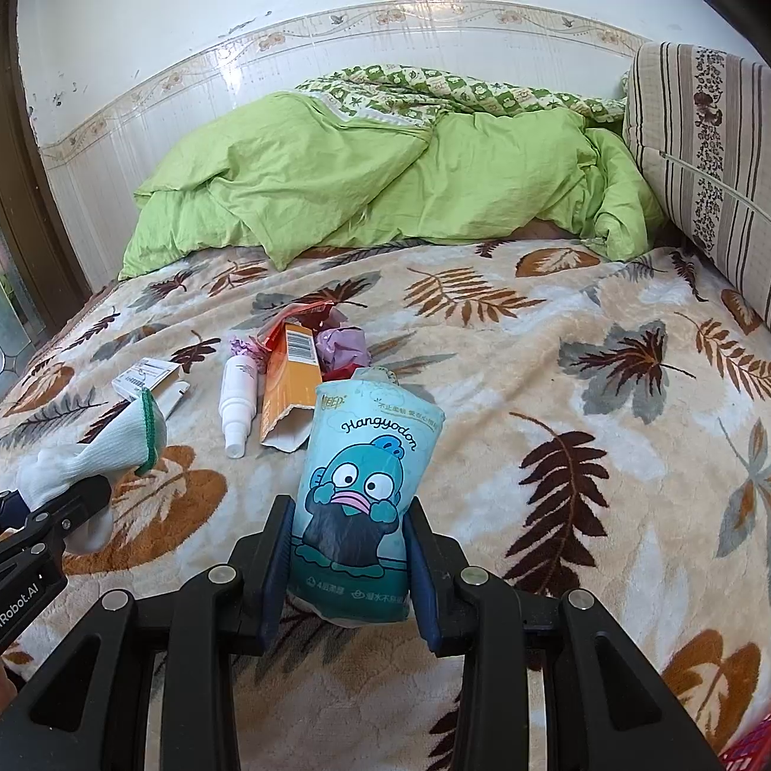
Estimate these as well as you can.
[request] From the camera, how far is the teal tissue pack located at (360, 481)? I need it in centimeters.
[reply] about 10.3 centimeters
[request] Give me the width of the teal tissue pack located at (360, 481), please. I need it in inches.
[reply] about 1.3 inches
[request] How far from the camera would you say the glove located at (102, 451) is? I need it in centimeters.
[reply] about 14.6 centimeters
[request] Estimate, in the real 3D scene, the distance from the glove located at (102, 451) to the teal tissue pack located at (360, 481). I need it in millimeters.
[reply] about 128 millimeters
